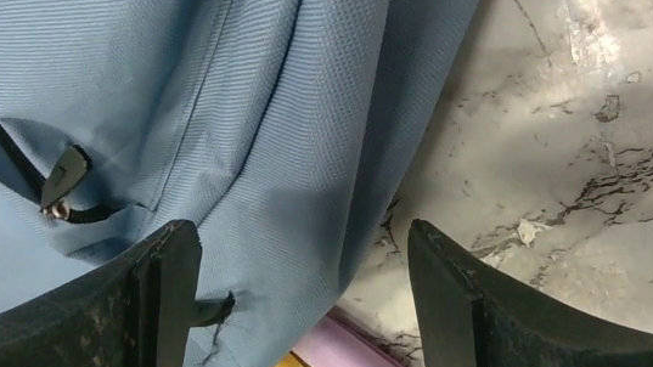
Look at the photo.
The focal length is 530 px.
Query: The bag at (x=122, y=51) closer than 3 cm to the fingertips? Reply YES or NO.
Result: NO.
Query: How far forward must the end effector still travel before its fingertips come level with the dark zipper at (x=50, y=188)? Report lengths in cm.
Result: Approximately 3.0 cm.
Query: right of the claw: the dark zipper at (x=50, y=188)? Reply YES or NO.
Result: NO.
